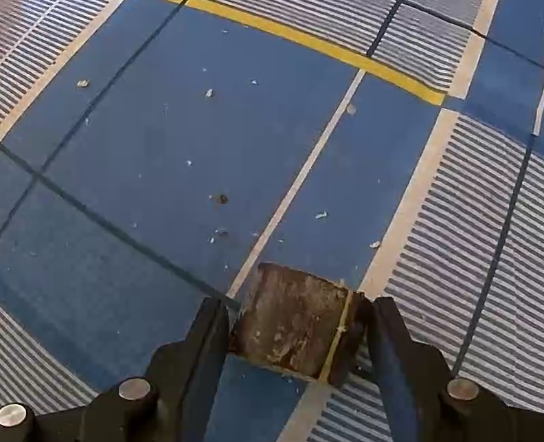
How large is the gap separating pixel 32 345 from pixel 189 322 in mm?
61

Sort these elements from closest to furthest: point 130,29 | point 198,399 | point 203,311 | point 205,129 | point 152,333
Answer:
1. point 198,399
2. point 203,311
3. point 152,333
4. point 205,129
5. point 130,29

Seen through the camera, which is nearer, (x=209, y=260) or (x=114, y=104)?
(x=209, y=260)

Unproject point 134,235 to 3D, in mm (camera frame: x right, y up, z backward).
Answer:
(-49, -6, -145)

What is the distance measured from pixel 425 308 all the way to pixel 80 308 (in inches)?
4.62

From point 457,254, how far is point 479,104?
0.066 meters

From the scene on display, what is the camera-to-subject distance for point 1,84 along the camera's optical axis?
0.572 ft

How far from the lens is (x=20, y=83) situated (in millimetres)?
174

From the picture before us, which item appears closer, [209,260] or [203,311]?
[203,311]

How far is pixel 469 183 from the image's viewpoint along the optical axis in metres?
0.143

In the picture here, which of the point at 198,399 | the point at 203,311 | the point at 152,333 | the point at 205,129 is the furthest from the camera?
the point at 205,129

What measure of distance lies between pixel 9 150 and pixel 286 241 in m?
0.129

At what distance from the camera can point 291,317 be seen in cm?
10.3

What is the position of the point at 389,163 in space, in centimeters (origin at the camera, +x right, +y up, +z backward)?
(4.2, 2.1, -14.8)

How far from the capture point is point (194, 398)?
8.3 centimetres

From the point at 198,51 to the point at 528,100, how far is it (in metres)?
0.147

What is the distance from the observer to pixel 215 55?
0.171 metres

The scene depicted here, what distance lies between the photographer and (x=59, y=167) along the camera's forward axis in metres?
0.156

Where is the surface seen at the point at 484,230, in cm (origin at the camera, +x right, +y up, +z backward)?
(7.6, -0.4, -13.7)

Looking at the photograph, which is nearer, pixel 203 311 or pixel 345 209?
pixel 203 311

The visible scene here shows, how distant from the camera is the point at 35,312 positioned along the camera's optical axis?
136 mm

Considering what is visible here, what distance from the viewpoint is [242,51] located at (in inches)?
6.72

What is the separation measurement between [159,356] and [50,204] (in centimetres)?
9.1
